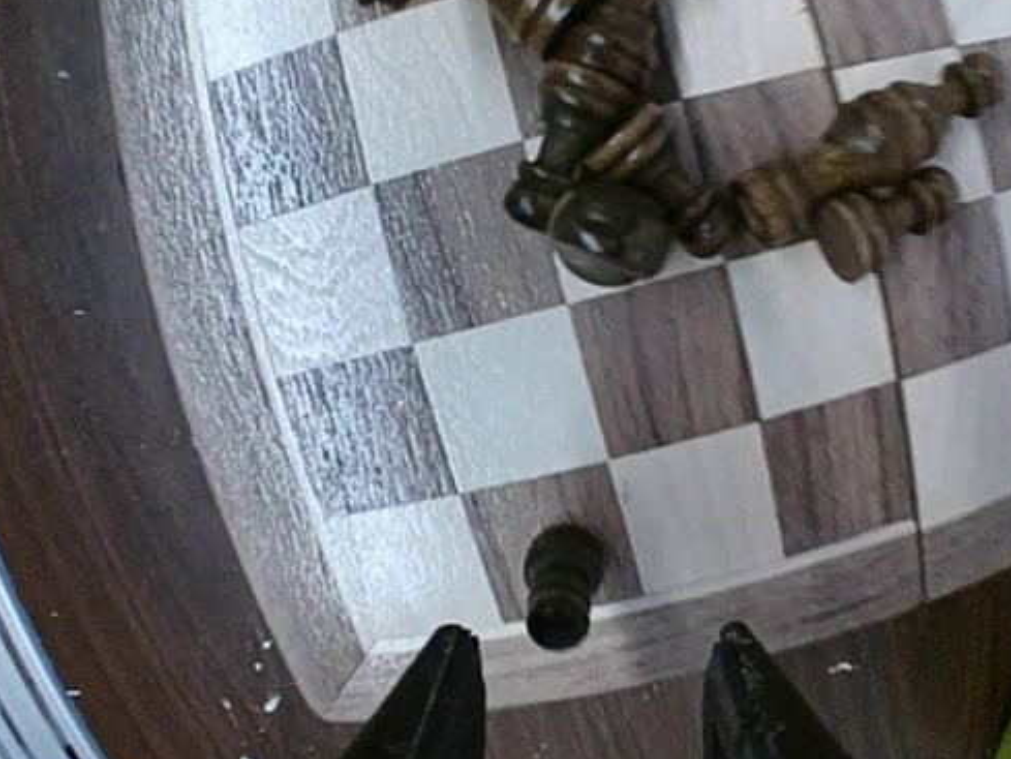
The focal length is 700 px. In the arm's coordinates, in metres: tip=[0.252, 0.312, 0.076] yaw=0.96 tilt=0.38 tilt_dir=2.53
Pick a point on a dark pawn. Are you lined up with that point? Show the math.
Dark pawn: at (563, 563)
Spot straight below the gripper: (592, 602)
Error right in the image ≈ -0.005 m
Error up in the image ≈ 0.002 m
Image right, in the arm's axes = (cos(yaw), sin(yaw)) = (cos(0.96), sin(0.96)) = (0.574, 0.819)
Image up, in the arm's axes = (-sin(yaw), cos(yaw)) = (-0.819, 0.574)
Move = error right · image right + error up · image up = -0.005 · (0.574, 0.819) + 0.002 · (-0.819, 0.574) = (-0.005, -0.003) m
Target = tip + move = (0.252, 0.312) + (-0.005, -0.003) = (0.247, 0.309) m
Distance to move = √((-0.005)² + (-0.003)²) = 0.006 m
Lined up (within 0.02 m)? 0.006 < 0.02, so yes
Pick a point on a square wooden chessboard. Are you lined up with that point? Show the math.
Square wooden chessboard: at (799, 451)
Spot straight below the gripper: (592, 602)
Error right in the image ≈ 0.040 m
Error up in the image ≈ 0.020 m
Image right, in the arm's axes = (cos(yaw), sin(yaw)) = (cos(0.96), sin(0.96)) = (0.574, 0.819)
Image up, in the arm's axes = (-sin(yaw), cos(yaw)) = (-0.819, 0.574)
Move = error right · image right + error up · image up = 0.040 · (0.574, 0.819) + 0.020 · (-0.819, 0.574) = (0.007, 0.044) m
Target = tip + move = (0.252, 0.312) + (0.007, 0.044) = (0.259, 0.356) m
Distance to move = √(0.007² + 0.044²) = 0.045 m
Lined up (within 0.02 m)? 0.045 ≥ 0.02, so no
